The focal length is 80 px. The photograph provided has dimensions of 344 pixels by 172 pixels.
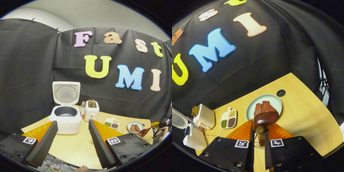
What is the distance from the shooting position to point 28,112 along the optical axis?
0.76 meters

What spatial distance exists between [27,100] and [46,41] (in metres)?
1.08

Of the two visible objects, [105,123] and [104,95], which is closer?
[105,123]

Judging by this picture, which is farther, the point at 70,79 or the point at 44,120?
the point at 70,79

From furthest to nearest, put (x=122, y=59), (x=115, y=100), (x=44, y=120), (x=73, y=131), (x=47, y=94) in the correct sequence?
(x=47, y=94)
(x=115, y=100)
(x=122, y=59)
(x=44, y=120)
(x=73, y=131)

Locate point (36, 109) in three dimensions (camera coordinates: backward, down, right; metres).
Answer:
(-0.899, 0.405, -0.718)

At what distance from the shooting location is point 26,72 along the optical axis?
0.72 m

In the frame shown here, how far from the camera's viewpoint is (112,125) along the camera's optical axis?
2.142 ft

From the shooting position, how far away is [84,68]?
41.18 inches

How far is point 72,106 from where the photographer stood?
749 millimetres

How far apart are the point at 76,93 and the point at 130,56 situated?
84.1 cm

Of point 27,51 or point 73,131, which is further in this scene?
point 27,51

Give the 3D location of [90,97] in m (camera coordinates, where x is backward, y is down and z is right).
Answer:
(-1.091, 0.189, 0.070)

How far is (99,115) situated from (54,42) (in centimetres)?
150.7

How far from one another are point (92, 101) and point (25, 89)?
846mm

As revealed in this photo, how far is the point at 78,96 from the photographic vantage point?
747 mm

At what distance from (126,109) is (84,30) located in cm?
148.9

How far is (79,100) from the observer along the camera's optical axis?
117.0 centimetres

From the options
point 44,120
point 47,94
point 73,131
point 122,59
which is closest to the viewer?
point 73,131

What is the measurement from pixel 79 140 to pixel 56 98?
0.49 meters

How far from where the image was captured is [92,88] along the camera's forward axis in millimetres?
1056

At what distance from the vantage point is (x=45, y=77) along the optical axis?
104.3cm

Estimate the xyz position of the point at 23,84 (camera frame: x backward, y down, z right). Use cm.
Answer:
(-70.1, -2.9, -76.0)
